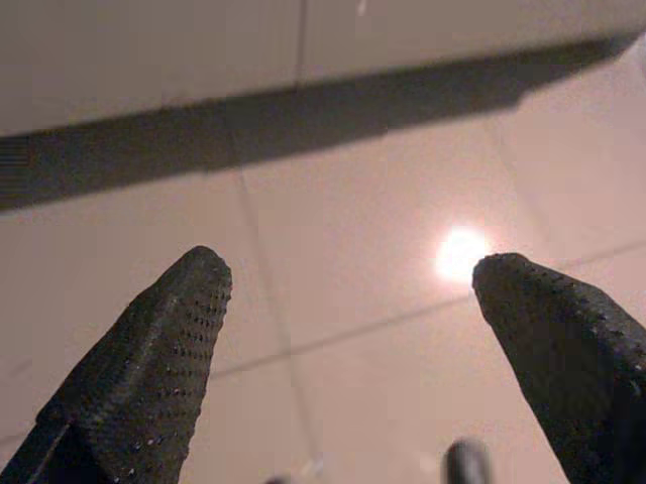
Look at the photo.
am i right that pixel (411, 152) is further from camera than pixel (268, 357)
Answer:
Yes
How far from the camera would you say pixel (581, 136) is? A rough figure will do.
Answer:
91 centimeters
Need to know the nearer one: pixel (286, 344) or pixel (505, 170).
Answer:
Pixel (286, 344)
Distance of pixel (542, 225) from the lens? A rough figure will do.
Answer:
85 centimeters
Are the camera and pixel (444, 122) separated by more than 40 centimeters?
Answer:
Yes
